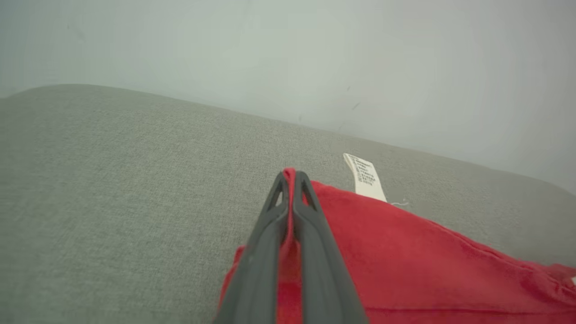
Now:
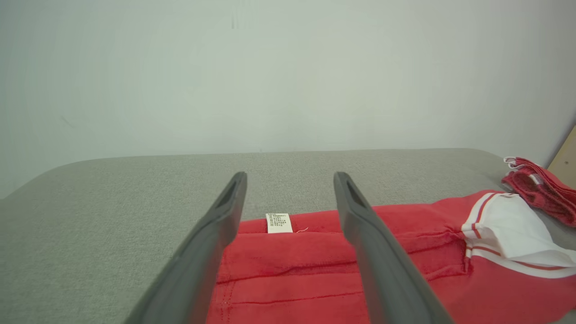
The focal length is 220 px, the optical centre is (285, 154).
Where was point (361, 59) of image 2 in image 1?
[471, 31]
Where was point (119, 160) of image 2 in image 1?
[122, 95]
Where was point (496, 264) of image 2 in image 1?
out of view
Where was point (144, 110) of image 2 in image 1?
[169, 33]
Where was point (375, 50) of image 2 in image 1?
[494, 23]
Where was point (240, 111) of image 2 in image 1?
[290, 64]
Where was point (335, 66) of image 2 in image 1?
[433, 32]
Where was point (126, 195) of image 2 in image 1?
[114, 157]
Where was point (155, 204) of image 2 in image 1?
[150, 186]
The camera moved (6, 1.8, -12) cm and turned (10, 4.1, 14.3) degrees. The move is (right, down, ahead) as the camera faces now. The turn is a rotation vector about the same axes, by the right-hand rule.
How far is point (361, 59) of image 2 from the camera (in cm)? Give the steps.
Match in image 1: (471, 31)
Lens distortion: too large to triangulate
Estimated depth ≈ 57.7 cm
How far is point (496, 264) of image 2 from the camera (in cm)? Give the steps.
Match in image 1: out of view, so can't triangulate
Estimated depth ≈ 21.2 cm
